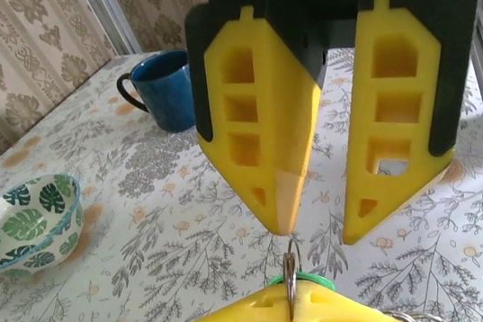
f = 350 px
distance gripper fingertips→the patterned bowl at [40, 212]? Estimated at 41.2 cm.
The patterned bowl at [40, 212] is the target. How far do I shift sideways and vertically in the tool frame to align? It's 28.2 cm left and 14.1 cm down in the gripper's frame.
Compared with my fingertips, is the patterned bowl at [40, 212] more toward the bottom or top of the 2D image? The patterned bowl at [40, 212] is nearer the top of the 2D image than the fingertips.
